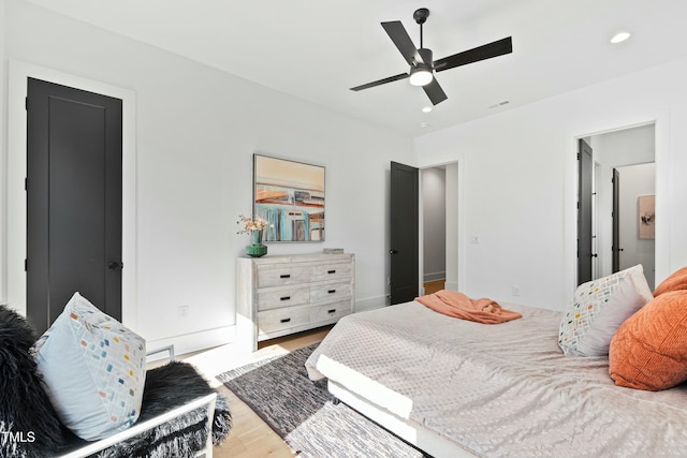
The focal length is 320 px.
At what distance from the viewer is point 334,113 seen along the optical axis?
4.36 metres

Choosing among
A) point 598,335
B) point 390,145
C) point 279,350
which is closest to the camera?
point 598,335

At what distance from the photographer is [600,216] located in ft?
16.0

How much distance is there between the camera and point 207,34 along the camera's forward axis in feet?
8.88

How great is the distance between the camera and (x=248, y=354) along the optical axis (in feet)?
10.00

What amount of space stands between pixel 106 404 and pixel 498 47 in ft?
9.03

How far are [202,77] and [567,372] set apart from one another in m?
3.64

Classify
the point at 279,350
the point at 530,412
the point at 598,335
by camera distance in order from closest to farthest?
the point at 530,412, the point at 598,335, the point at 279,350

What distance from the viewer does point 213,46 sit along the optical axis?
113 inches

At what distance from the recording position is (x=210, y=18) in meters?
2.50

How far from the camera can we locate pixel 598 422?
1.11 m

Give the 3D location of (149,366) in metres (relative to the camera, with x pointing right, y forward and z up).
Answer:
(-1.66, 2.78, -1.18)

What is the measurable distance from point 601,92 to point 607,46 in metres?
0.88

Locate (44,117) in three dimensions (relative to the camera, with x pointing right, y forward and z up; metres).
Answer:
(-2.23, 2.41, 0.83)

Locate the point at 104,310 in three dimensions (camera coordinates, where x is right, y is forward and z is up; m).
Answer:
(-1.97, 2.67, -0.67)

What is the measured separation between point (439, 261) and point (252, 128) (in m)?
5.69

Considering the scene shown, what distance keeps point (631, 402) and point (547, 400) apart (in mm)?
253

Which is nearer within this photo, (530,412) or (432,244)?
(530,412)

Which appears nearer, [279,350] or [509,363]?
[509,363]

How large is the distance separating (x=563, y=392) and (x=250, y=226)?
2.77 m

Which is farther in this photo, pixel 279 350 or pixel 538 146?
pixel 538 146

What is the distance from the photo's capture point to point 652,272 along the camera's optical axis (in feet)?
14.7

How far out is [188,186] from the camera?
10.2ft
